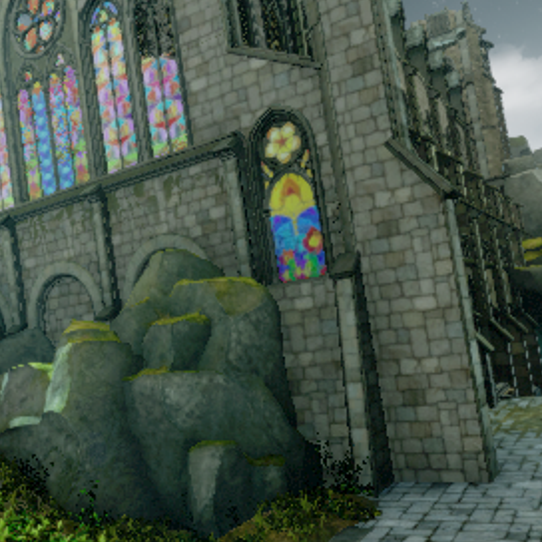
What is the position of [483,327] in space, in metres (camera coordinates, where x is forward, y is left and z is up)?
(34.00, -10.78, -2.96)

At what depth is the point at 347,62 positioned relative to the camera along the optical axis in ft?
61.2

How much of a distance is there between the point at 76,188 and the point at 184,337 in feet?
30.0

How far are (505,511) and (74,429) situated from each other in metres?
10.5

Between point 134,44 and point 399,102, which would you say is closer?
point 399,102

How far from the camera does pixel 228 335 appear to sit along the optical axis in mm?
16700

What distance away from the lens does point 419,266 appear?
57.9 ft

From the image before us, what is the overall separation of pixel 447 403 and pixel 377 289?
3.53 meters

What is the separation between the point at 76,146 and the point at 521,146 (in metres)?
48.2

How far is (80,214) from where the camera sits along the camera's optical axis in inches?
913

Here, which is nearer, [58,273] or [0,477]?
[0,477]

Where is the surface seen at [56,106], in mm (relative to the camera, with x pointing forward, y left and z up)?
(36307, 12530, 9547)

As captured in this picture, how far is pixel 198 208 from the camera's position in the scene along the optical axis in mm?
20795

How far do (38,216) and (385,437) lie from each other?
50.4ft

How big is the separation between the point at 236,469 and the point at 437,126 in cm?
3782

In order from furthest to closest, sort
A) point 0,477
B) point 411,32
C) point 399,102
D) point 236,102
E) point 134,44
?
point 411,32 → point 134,44 → point 236,102 → point 399,102 → point 0,477

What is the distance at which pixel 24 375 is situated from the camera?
1803 cm

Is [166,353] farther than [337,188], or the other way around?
[337,188]

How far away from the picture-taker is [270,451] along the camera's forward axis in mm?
16120

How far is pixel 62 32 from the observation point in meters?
24.3

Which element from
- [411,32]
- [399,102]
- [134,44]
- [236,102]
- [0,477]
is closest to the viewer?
[0,477]

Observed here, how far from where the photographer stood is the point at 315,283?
18530 millimetres

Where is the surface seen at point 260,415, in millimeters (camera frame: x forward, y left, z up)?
(16295, 333, -3711)
